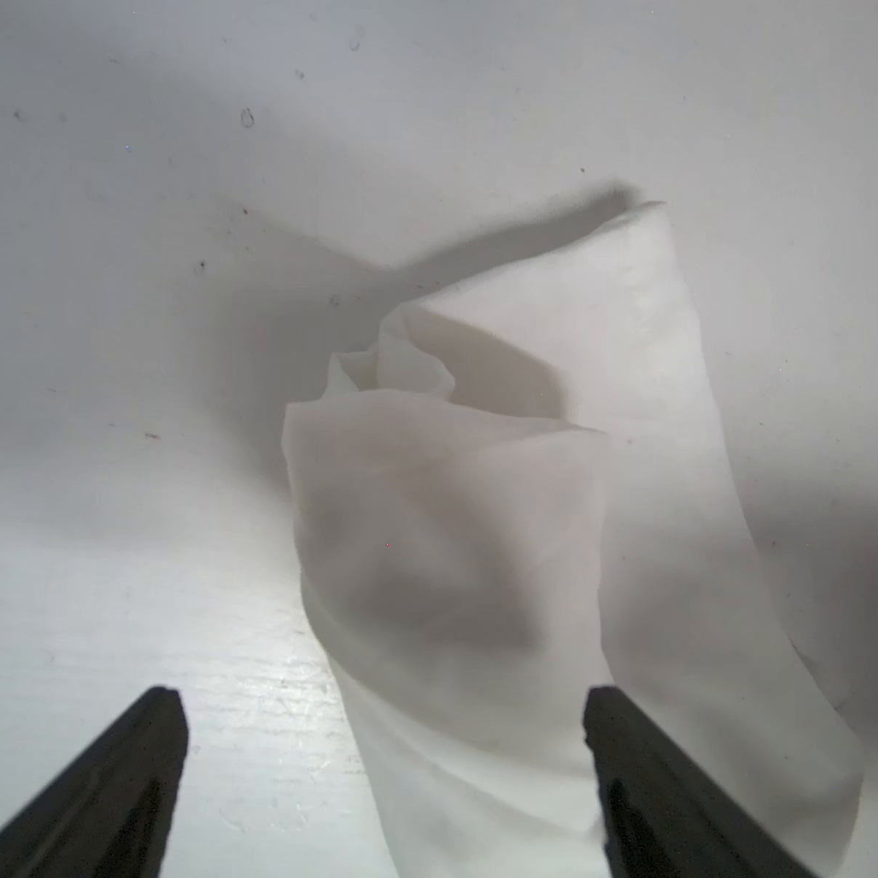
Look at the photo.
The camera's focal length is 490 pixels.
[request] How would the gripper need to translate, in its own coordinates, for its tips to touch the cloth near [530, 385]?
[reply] right by 5.3 cm; up by 1.8 cm; forward by 11.1 cm
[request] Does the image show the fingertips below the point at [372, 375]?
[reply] yes
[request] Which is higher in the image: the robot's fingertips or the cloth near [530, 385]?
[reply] the cloth near [530, 385]
